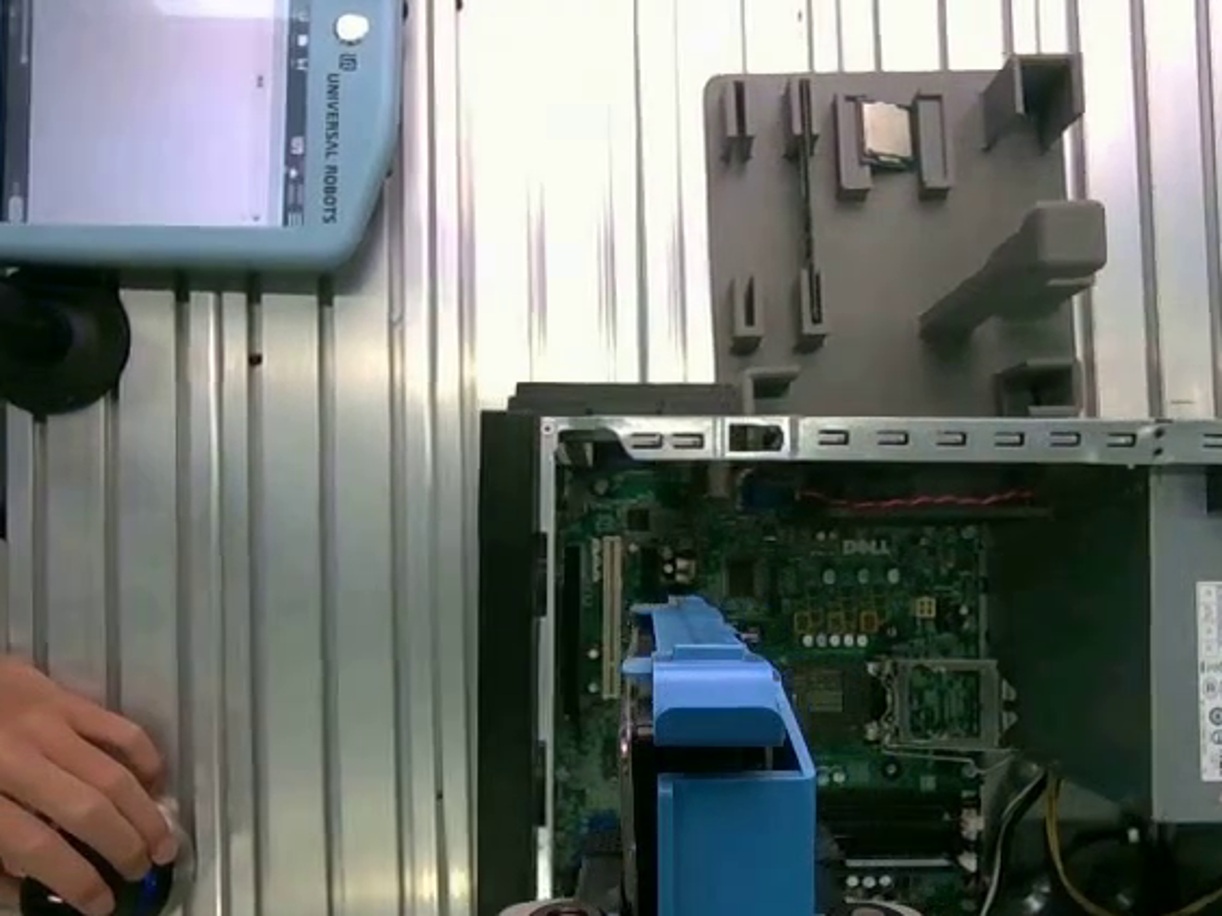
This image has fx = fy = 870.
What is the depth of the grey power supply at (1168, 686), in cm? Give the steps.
Real size: about 13.7 cm
Opposite edges: (1168, 469), (1168, 821)
Size in the image = 821 - 469 = 352 px
Depth = focal length * real size / size in the image = 870 * 13.7 / 352 = 33.9 cm
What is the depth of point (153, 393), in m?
0.483
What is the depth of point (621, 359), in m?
0.492
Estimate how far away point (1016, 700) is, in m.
0.444
